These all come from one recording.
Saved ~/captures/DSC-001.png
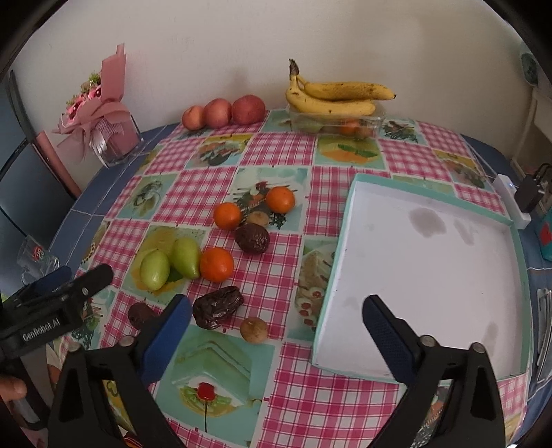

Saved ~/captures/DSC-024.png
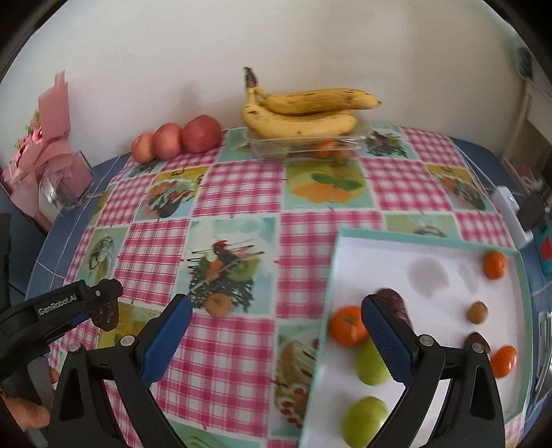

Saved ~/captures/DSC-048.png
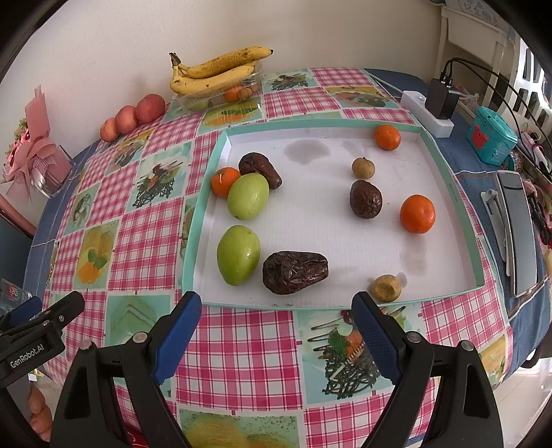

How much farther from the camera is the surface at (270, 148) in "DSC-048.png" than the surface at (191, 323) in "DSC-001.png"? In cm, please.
6.2 cm
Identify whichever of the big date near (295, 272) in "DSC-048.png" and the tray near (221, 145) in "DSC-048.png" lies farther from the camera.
the tray
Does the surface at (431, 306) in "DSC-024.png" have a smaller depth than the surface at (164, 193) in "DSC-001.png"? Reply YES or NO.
YES
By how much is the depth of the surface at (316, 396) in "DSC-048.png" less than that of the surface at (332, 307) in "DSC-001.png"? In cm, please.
5.6 cm
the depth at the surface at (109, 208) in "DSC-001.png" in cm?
about 35.9 cm
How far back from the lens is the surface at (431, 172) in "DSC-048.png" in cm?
about 21.4 cm
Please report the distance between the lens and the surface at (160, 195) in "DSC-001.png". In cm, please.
about 33.9 cm
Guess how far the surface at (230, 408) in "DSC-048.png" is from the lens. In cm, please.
about 13.9 cm
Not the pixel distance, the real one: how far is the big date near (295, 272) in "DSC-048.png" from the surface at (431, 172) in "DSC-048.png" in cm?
about 22.8 cm
